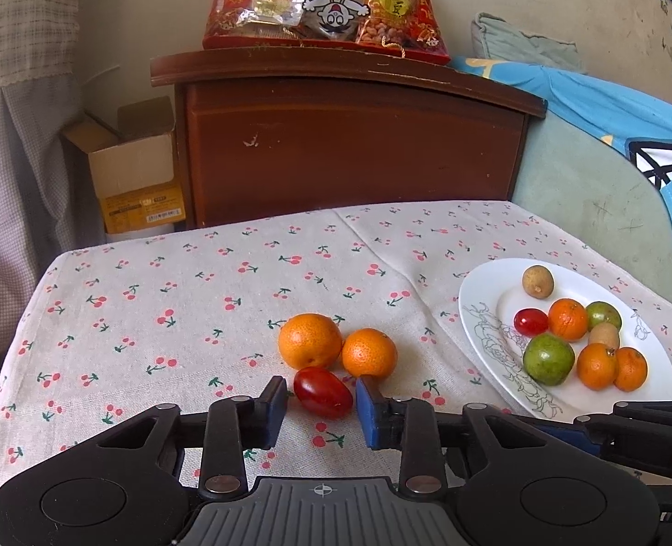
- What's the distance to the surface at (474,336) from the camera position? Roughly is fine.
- The camera is 19 cm from the surface at (474,336).
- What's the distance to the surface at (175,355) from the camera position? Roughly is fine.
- The camera is 18 cm from the surface at (175,355).
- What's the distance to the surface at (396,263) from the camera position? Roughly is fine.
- The camera is 27 cm from the surface at (396,263).
